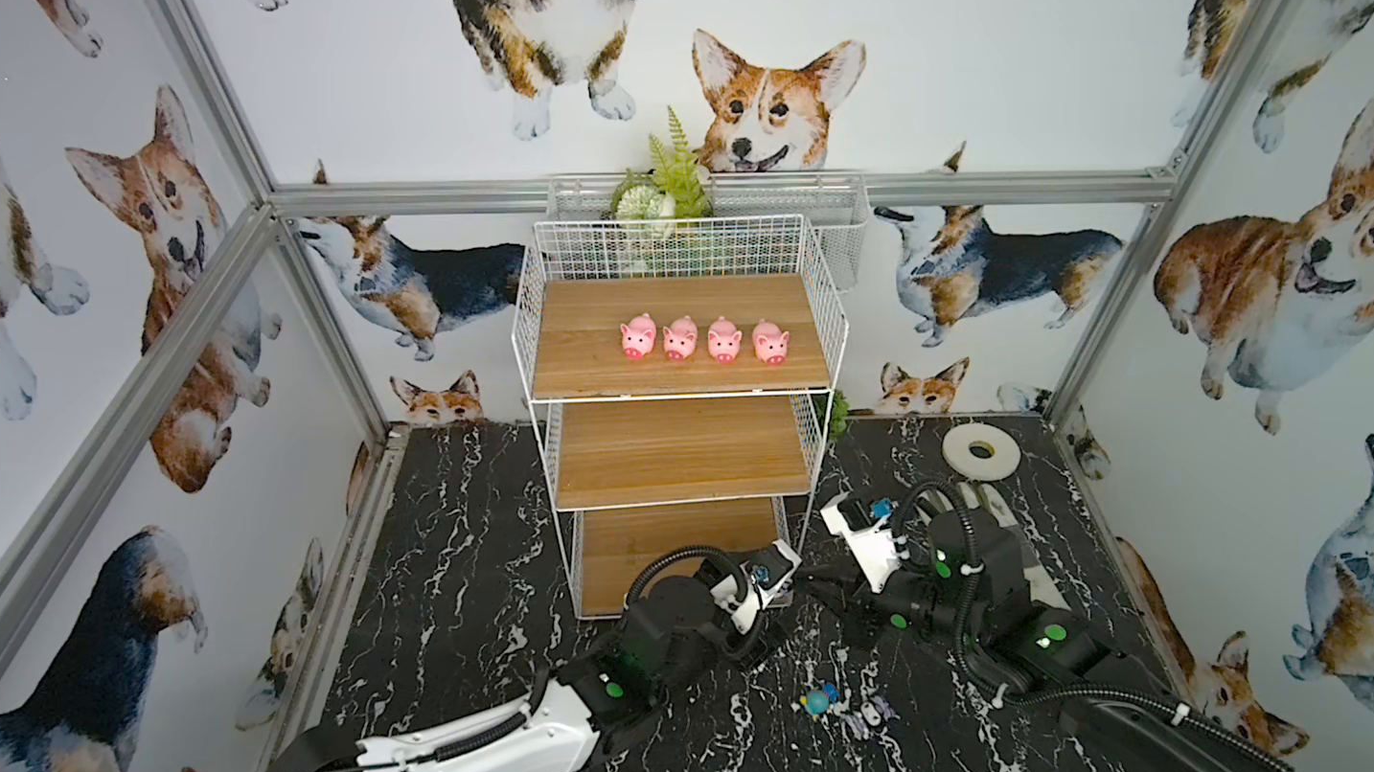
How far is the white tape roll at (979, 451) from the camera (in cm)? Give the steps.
Edges: (940, 451), (1018, 451)
Actual span ≈ 12.7 cm
Apparent span = 1018 - 940 = 78 px
Focal length ≈ 720 px
Depth = focal length × actual span / apparent span = 720 × 12.7 / 78 = 117.2 cm
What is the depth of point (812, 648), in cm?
96.8
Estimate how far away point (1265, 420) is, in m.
0.847
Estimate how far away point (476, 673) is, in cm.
95.1
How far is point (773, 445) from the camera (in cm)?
86.3
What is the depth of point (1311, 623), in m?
0.784
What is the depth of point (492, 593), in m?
1.030
